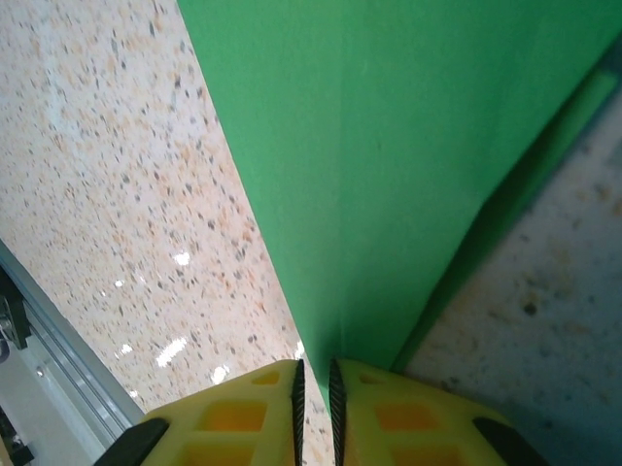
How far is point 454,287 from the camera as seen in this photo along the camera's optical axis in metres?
0.068

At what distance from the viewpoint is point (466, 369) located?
0.071m

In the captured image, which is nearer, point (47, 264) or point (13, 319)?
point (47, 264)

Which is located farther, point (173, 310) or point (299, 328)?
point (173, 310)

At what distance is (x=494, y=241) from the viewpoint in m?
0.061

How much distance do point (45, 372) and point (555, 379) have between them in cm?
39.4

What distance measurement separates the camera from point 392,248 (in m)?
0.072

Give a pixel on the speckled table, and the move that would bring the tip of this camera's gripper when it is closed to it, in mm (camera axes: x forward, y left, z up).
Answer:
[117,195], offset (47, 73, 50)

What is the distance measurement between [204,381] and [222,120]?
99mm

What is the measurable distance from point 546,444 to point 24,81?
8.43 inches

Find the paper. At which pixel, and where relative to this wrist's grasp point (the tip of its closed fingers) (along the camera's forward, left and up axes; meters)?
[389,145], offset (-0.027, -0.012, 0.051)

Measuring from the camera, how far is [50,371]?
1.052ft

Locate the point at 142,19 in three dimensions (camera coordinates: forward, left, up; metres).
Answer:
(0.098, 0.044, 0.057)

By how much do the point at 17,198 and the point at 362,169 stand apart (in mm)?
239

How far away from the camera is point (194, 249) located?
0.118 meters

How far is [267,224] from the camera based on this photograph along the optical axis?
0.303 ft

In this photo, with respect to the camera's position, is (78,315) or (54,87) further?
(78,315)

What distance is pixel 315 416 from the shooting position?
106 millimetres

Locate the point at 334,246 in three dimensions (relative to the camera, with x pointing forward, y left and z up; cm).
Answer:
(8.1, -0.5, -0.2)
